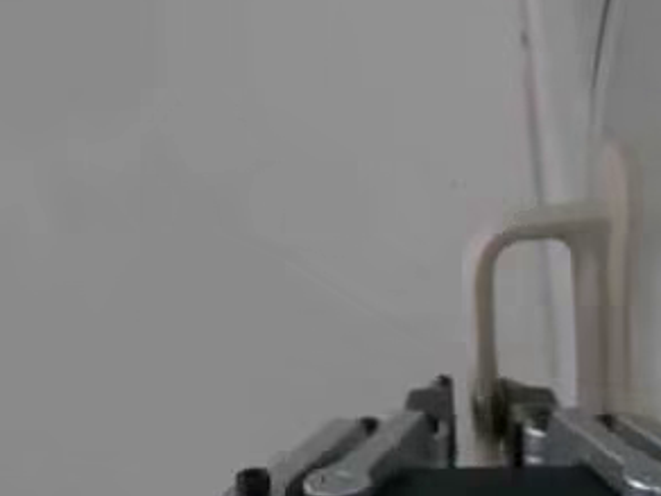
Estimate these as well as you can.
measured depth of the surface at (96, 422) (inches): 26.2
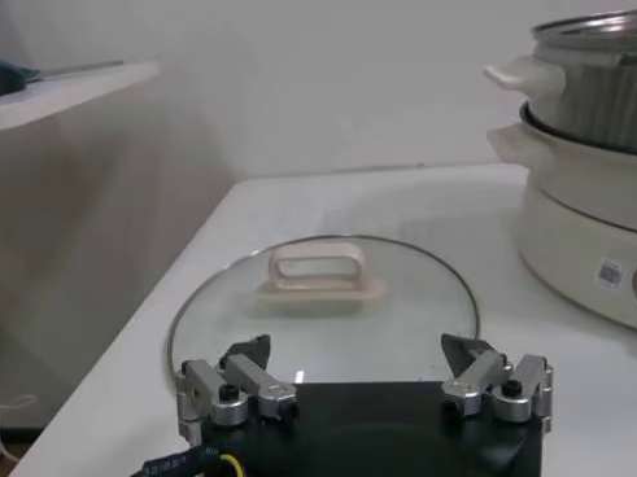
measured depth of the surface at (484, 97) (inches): 25.7
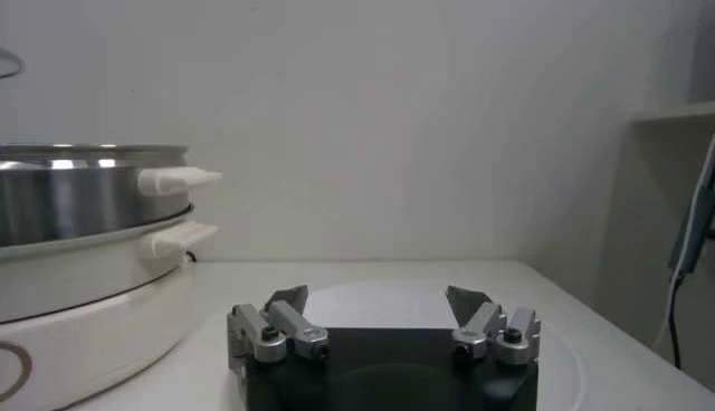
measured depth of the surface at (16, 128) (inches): 26.6
